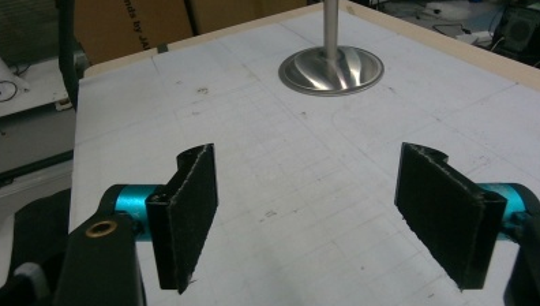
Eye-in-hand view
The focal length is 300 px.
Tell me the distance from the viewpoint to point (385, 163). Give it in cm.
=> 27.7 cm
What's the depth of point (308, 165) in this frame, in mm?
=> 287 mm
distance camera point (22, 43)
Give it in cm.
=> 206.1 cm
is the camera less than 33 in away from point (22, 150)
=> no
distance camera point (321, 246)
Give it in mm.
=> 222 mm
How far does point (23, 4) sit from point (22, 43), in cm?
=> 25.0 cm
